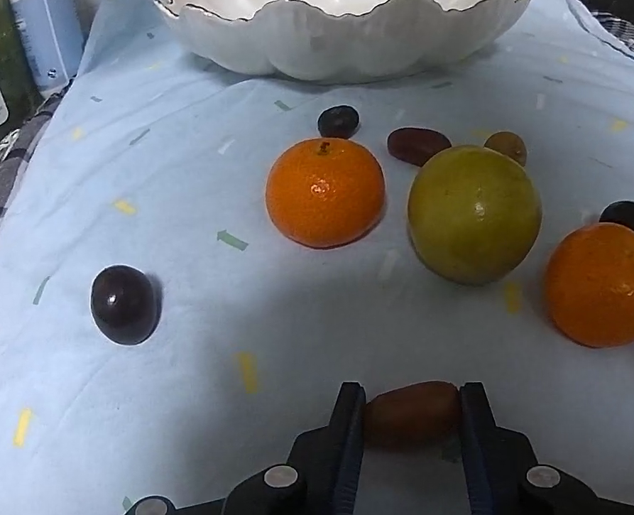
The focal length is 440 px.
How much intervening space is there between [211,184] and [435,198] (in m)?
0.12

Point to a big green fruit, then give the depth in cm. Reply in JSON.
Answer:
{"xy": [473, 214], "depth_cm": 13.0}

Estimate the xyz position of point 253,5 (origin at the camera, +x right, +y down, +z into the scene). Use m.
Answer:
(-0.071, -0.235, 0.362)

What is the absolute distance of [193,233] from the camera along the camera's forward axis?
0.18 metres

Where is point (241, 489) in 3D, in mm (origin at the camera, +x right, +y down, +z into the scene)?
(-16, 42, 72)

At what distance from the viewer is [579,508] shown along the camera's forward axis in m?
0.05

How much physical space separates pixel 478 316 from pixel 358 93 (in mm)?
169

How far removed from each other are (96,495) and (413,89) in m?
0.26

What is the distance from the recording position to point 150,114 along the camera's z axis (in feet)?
0.87

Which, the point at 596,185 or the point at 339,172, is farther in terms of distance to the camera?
the point at 596,185

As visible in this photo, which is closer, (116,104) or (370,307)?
(370,307)

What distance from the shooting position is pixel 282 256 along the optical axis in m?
0.17

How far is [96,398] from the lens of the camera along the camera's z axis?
0.440 ft

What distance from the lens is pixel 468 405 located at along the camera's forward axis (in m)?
0.10

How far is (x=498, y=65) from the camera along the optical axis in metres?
0.28

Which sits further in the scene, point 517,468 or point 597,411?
point 597,411

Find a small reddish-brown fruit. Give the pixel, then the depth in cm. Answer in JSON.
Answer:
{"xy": [413, 414], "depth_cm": 10.7}

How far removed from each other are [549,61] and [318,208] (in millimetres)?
266

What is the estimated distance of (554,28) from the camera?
35.5 cm
